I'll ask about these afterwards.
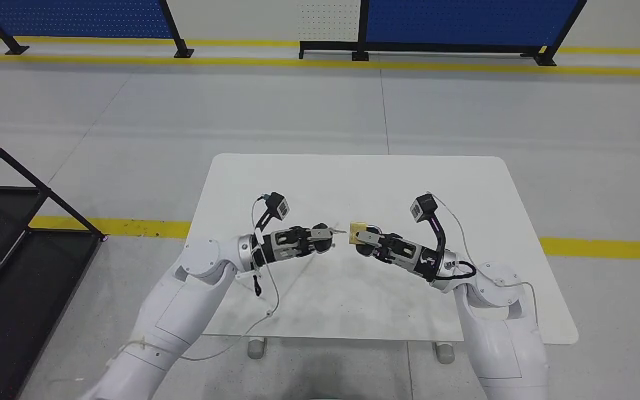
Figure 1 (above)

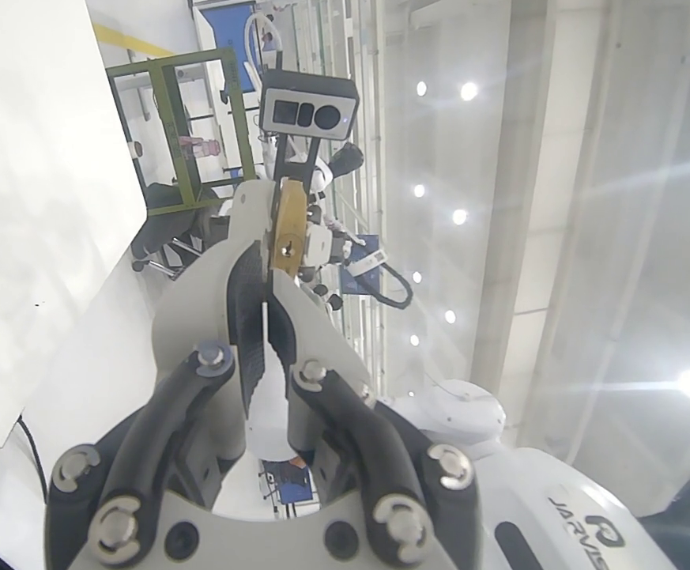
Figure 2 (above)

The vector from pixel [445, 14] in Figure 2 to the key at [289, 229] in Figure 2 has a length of 5.45 meters.
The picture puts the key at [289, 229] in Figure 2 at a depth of 0.16 meters.
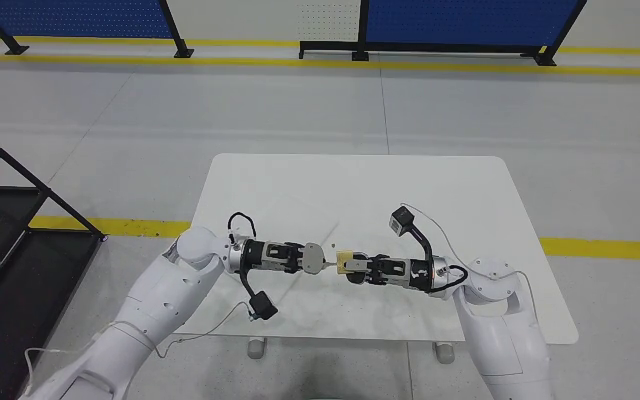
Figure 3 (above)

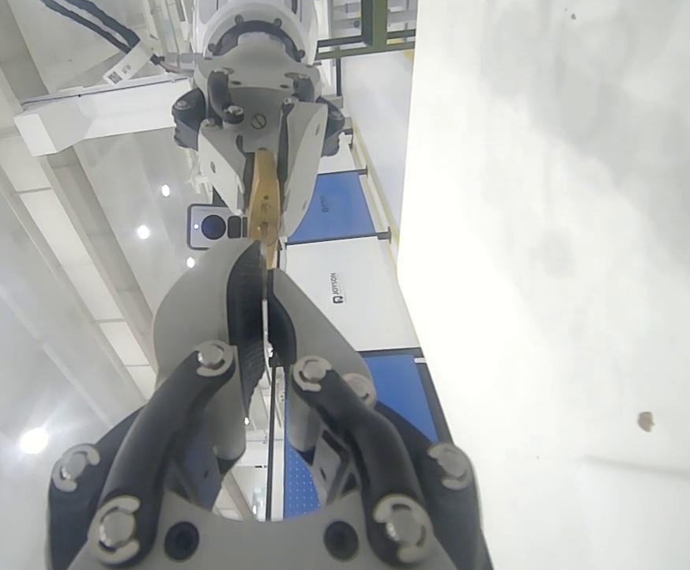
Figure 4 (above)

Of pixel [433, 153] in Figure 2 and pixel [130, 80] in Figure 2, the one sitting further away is pixel [433, 153] in Figure 2.
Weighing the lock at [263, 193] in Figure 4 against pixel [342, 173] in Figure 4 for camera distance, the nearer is the lock at [263, 193] in Figure 4.
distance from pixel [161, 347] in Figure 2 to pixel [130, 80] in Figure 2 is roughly 2.24 meters
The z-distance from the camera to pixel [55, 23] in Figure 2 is 0.38 meters.
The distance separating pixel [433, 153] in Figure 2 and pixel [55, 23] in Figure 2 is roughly 5.20 meters.
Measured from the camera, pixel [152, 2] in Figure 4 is 4.06 meters away.
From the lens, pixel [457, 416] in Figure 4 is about 0.57 meters away.
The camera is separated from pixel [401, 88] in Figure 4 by 3.02 meters.
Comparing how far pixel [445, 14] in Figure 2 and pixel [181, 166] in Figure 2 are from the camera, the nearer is pixel [181, 166] in Figure 2.
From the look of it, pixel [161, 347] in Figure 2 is 0.10 meters from the camera.
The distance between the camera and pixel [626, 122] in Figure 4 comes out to 0.24 meters.
